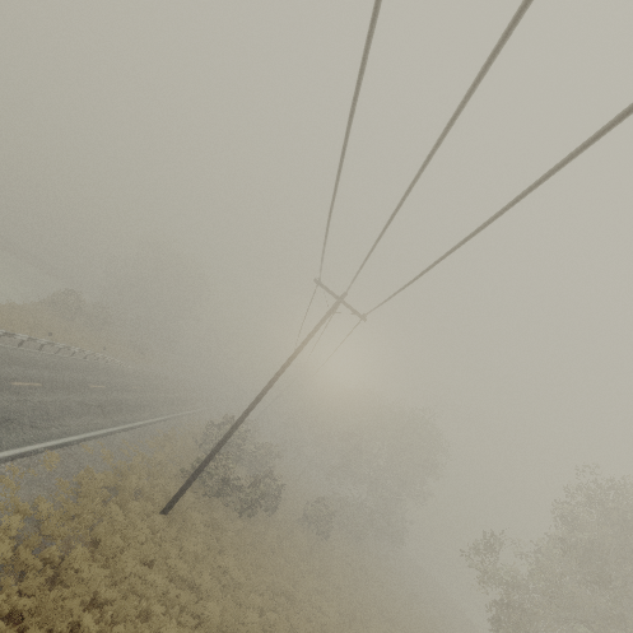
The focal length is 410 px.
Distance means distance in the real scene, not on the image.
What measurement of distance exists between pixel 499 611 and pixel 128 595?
1878 cm

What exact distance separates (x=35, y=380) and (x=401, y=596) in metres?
30.0

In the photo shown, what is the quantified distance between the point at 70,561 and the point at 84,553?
37cm

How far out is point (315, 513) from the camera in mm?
29291

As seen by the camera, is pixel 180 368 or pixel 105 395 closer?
pixel 105 395

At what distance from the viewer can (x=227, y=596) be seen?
13428 mm

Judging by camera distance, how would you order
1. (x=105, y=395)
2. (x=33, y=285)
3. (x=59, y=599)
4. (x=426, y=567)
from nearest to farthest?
(x=59, y=599) → (x=105, y=395) → (x=33, y=285) → (x=426, y=567)

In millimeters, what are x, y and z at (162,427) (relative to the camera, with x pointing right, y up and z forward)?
(-11138, -8082, 28016)

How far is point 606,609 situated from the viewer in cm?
1650

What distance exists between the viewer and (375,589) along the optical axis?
27.4m

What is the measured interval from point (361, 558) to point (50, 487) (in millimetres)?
28166

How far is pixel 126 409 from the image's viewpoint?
25.0 metres

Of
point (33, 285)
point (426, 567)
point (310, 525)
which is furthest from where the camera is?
point (426, 567)

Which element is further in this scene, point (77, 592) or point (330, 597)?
point (330, 597)

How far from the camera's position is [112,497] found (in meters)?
14.6

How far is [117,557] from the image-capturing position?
455 inches

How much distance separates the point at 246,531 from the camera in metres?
20.0

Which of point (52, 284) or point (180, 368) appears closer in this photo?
point (52, 284)
